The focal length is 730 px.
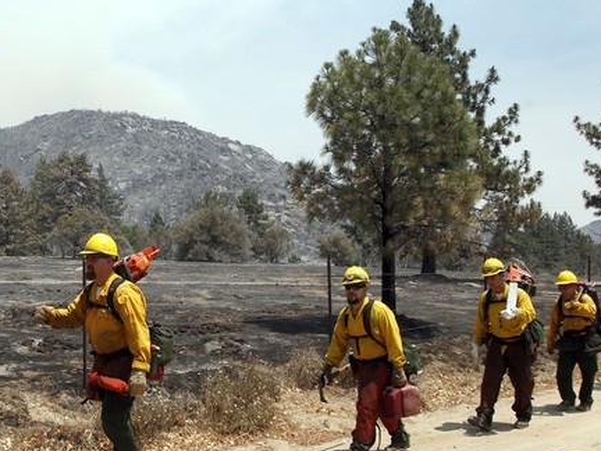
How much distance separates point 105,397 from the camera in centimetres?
556

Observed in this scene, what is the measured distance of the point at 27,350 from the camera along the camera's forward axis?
33.7ft

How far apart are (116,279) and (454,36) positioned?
91.7 ft

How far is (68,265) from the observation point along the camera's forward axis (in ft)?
97.0

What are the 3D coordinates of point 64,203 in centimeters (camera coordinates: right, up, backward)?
(-2488, 231, -7475)

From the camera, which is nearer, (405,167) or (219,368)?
(219,368)

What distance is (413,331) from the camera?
1523 centimetres

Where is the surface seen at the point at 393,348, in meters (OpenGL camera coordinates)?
(0.87, -1.18, -7.10)

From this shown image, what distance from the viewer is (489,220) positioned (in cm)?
2193

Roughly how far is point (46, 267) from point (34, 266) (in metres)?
0.68

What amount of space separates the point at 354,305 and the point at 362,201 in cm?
827

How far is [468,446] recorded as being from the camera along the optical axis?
797cm

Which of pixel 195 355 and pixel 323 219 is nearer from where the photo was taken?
pixel 195 355

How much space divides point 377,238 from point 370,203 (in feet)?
4.22

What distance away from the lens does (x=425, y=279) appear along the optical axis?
3170 centimetres

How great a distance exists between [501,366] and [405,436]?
2.11m

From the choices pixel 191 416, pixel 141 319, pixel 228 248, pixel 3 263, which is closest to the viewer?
pixel 141 319

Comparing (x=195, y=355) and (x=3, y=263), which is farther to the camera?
(x=3, y=263)

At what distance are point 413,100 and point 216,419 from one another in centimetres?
889

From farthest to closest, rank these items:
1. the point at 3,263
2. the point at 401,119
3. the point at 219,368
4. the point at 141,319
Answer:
the point at 3,263 > the point at 401,119 > the point at 219,368 > the point at 141,319

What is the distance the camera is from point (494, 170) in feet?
85.8

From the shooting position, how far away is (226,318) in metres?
15.3

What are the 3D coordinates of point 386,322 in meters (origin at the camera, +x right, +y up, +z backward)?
(0.81, -0.93, -7.15)
